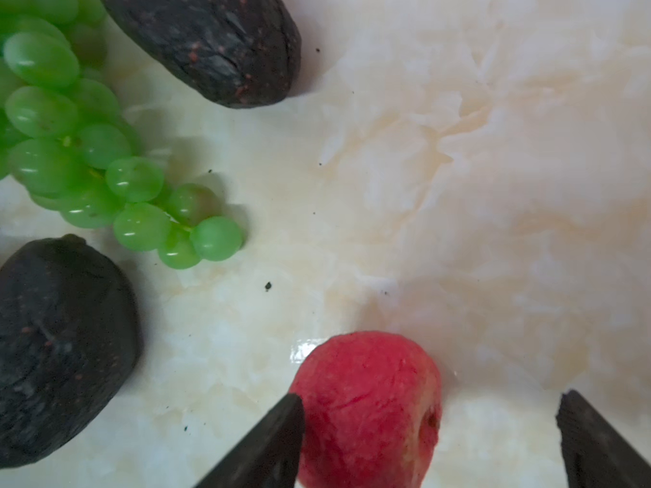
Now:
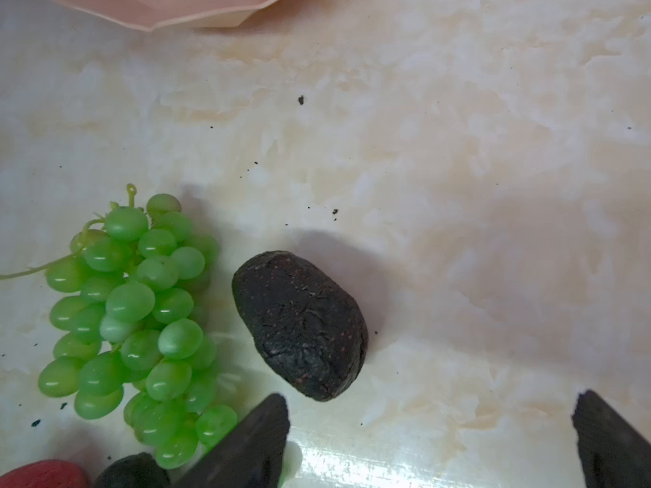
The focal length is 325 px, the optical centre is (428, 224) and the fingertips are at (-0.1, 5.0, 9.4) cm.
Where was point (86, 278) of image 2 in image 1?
out of view
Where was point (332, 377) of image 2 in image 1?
[239, 45]
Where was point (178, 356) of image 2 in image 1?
[44, 80]
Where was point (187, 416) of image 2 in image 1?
[89, 169]
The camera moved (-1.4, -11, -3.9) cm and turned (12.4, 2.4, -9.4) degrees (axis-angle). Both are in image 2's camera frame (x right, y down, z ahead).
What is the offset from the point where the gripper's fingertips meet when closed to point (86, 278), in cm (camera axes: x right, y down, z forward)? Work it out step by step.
In image 1: out of view, so can't triangulate
Depth by eye ≈ 17.9 cm
Right of the camera ≈ -18.9 cm
Down from the camera ≈ 2.7 cm
From the fingertips = (right, down, depth) - fingertips = (-18.9, 2.7, 17.9) - (-0.1, 5.0, 9.4) = (-18.8, -2.3, 8.5) cm
Between the fingers? no
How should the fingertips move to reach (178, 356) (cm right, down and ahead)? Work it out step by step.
In image 1: (44, 80)
Lens distortion: small
Without the rotation = (44, 80) rotated by (-12.4, -2.4, 9.4) degrees = (69, 95)
Parallax in y = 95 - 356 = -261 px
Pixels from centre = 95 - 224 = -129 px
Depth = (focal length * move down - pixels from centre * move ahead) / parallax = (325 * (-11) - (-129) * (-3.9)) / (-261) = (-3575 - 503.1) / (-261) = -4078.1 / (-261) = 15.6 cm
Right of the camera ≈ -12.0 cm
Down from the camera ≈ 5.9 cm
From the fingertips = (right, down, depth) - fingertips = (-12.0, 5.9, 15.6) - (-0.1, 5.0, 9.4) = (-11.9, 0.9, 6.2) cm
Between the fingers? no
